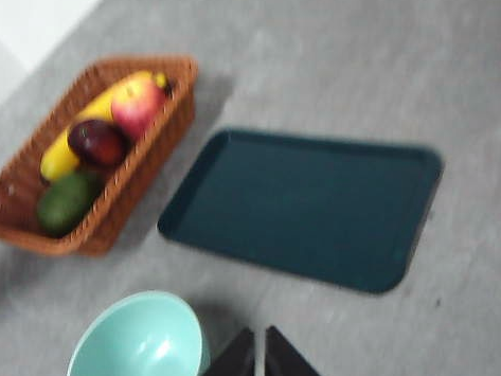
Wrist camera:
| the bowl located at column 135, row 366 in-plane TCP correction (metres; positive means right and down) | (-0.108, +0.195) |
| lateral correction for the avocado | left |
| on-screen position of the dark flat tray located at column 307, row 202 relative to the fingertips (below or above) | above |
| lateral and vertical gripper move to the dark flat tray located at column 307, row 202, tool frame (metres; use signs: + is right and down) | (+0.050, +0.075) |
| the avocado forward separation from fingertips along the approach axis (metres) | 0.383 |
